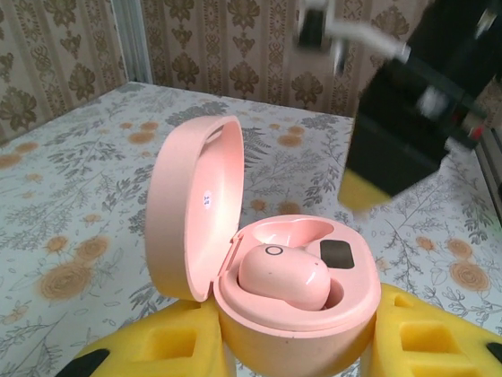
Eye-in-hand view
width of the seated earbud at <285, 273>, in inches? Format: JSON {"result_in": 0.5}
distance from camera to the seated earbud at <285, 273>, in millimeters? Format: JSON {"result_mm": 75}
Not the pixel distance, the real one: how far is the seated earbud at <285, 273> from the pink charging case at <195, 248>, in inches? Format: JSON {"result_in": 0.9}
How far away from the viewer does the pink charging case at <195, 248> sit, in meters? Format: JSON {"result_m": 0.083}
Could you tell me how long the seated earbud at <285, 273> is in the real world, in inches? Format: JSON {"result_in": 0.8}
